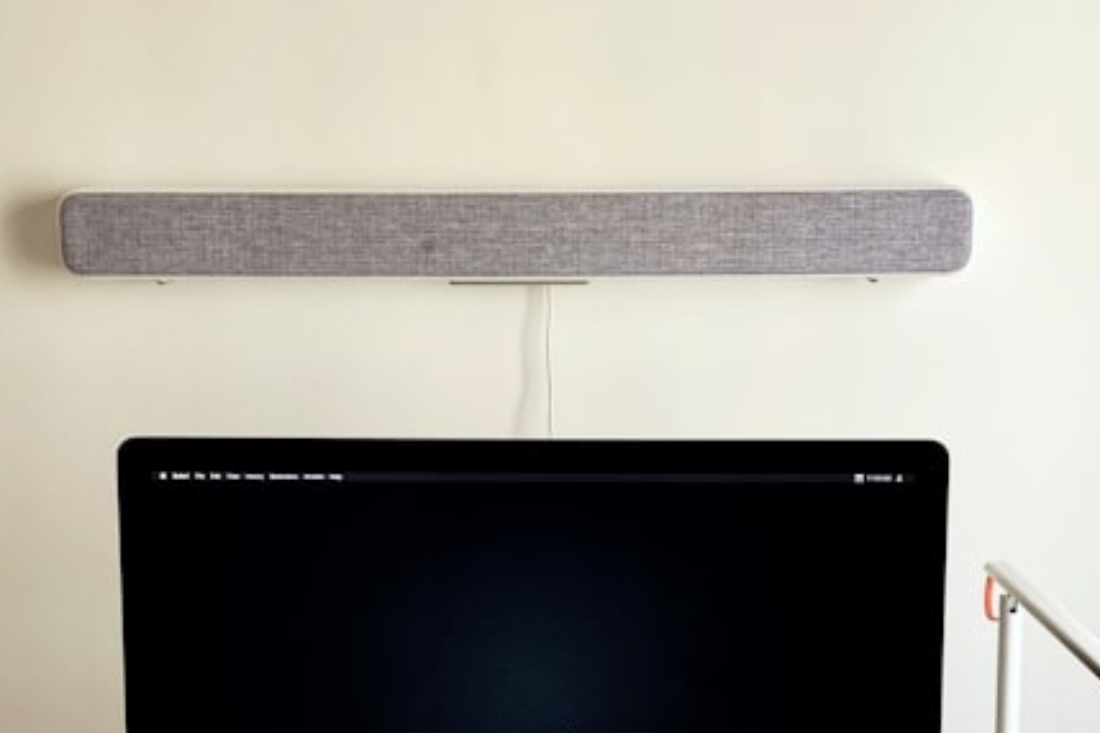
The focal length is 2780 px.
What depth would a depth sensor at the camera report for the computer monitor at (x=534, y=685)? No need to be exact. Use a full sentence. Answer: From the lens, the computer monitor at (x=534, y=685) is about 201 centimeters away.
